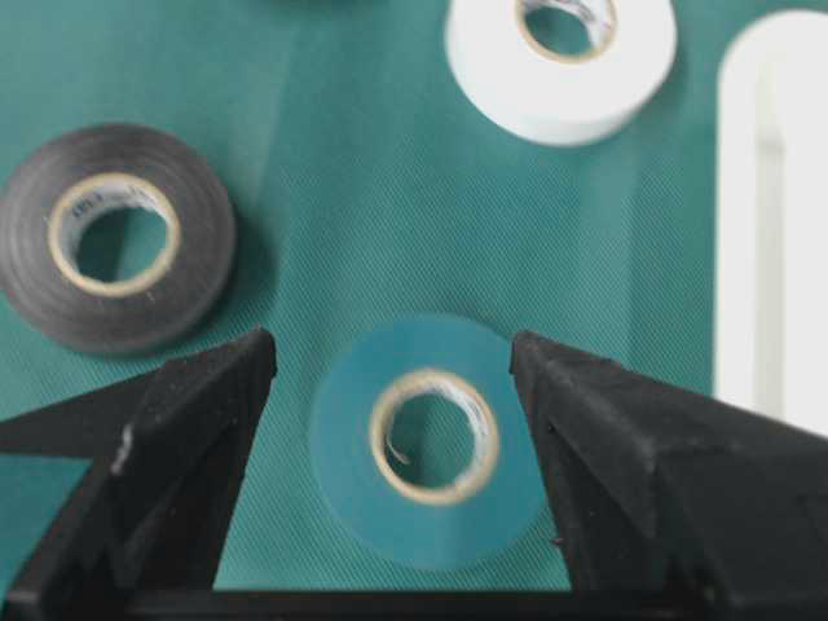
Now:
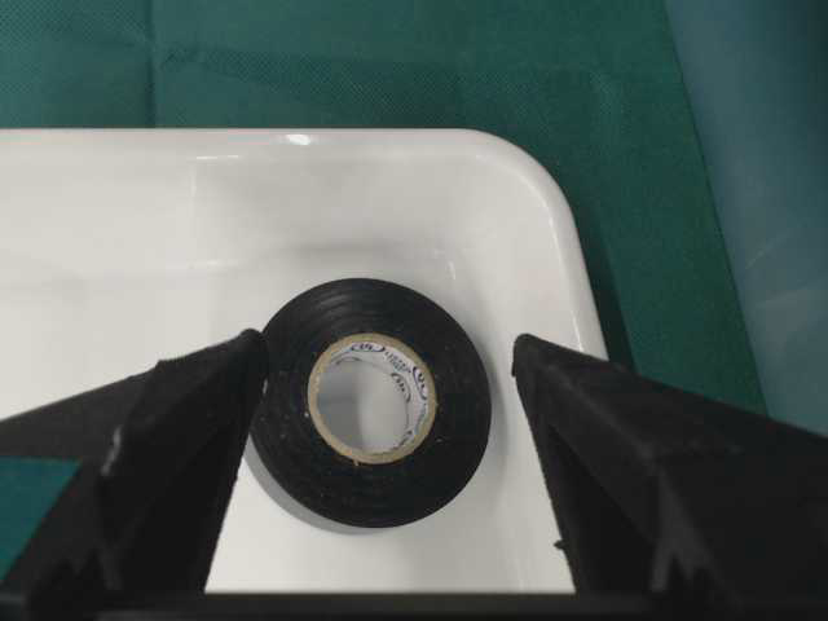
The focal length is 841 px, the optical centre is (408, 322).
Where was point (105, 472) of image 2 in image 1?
on the gripper
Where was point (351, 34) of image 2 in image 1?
out of view
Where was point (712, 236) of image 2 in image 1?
out of view
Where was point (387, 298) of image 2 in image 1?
out of view
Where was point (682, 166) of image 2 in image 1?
out of view
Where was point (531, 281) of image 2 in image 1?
out of view
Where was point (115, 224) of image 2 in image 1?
out of view
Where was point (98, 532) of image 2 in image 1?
on the gripper
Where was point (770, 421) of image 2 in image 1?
on the gripper
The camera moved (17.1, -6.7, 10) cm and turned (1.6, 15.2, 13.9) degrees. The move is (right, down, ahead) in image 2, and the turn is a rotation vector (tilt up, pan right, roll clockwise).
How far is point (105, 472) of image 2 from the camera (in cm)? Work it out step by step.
Match in image 1: it moves with the camera, so can't triangulate
Estimated depth ≈ 8.6 cm
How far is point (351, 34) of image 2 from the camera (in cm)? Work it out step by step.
Match in image 1: out of view, so can't triangulate
Estimated depth ≈ 29.8 cm
